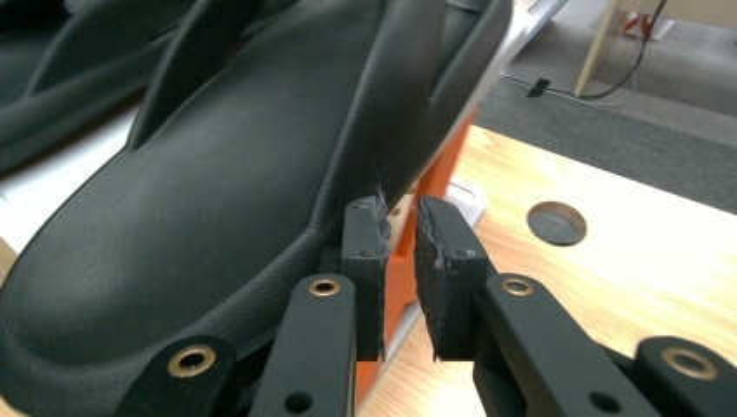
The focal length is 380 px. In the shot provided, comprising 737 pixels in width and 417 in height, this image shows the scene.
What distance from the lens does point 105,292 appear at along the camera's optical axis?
102mm

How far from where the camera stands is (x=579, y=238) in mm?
323

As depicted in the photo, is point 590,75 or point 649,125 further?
point 590,75

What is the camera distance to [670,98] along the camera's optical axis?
1.42 metres

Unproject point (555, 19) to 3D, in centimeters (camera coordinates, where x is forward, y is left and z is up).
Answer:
(191.1, -95.6, 95.9)

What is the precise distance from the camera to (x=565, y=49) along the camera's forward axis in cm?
170.4

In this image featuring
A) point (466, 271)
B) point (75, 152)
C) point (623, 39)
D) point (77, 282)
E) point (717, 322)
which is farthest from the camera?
point (623, 39)

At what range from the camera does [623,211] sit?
33.0 centimetres

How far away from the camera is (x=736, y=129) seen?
1293 millimetres

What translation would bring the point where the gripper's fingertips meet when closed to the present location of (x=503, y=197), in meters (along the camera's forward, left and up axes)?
(0.242, -0.118, 0.017)

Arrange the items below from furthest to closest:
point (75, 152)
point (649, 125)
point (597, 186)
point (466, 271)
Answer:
1. point (649, 125)
2. point (597, 186)
3. point (75, 152)
4. point (466, 271)

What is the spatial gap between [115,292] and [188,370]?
65mm

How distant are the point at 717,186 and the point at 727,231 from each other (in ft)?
3.76

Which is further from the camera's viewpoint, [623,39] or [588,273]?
[623,39]

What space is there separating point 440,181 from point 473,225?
15.1cm

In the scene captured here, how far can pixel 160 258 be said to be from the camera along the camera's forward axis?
0.369 ft

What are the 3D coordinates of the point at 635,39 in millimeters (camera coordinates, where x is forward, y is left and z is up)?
(1702, -1215, 768)

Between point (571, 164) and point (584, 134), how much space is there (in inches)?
44.65

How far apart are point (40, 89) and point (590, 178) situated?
0.41 m

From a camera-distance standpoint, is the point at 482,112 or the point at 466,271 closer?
the point at 466,271

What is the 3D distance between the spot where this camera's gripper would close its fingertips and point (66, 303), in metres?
0.11

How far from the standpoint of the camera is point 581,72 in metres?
1.57

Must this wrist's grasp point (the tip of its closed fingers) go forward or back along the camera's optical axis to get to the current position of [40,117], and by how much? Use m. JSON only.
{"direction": "forward", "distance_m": 0.054}

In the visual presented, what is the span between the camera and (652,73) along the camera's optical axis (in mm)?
1527

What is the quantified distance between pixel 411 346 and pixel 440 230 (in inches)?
8.28

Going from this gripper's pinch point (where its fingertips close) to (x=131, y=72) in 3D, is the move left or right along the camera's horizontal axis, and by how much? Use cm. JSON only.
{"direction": "left", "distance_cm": 12.6}

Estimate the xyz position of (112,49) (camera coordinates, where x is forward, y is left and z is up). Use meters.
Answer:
(0.181, 0.123, 0.077)
